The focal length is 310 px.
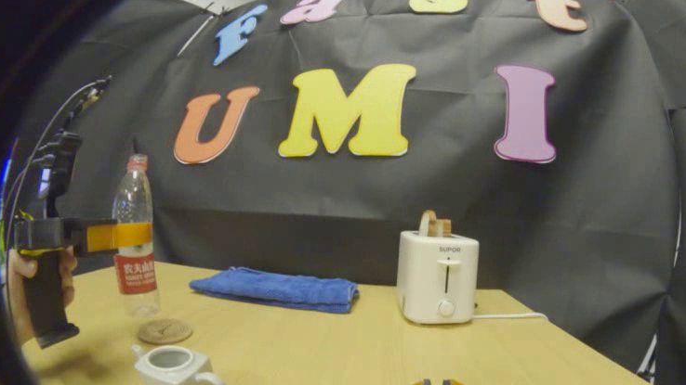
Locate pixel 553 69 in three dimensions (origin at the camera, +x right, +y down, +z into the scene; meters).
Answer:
(0.535, -0.456, 0.673)

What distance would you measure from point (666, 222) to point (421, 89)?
78.7 cm

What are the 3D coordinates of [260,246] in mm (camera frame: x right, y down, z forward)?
(-244, 161, 868)

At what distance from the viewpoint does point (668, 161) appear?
48.8 cm

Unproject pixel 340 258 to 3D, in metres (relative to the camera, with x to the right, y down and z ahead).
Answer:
(-0.008, 0.192, 0.790)

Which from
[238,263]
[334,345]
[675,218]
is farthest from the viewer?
[238,263]

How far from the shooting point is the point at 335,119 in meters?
0.868

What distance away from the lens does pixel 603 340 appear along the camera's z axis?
48.0cm

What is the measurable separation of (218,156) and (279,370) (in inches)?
33.07

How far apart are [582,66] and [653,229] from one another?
0.574 m

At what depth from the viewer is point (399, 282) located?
601 millimetres

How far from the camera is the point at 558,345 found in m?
0.318

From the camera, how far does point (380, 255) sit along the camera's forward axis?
2.485 ft

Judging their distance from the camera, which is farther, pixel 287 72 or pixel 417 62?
pixel 287 72

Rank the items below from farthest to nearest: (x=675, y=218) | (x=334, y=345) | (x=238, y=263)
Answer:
1. (x=238, y=263)
2. (x=675, y=218)
3. (x=334, y=345)

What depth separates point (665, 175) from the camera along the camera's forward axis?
49.0cm

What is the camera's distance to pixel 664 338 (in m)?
0.366

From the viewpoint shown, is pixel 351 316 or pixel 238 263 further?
pixel 238 263

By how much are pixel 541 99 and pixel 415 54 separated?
39.0cm

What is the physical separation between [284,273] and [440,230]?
0.479 m

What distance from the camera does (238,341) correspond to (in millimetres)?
384

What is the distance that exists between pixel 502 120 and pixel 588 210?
0.343m
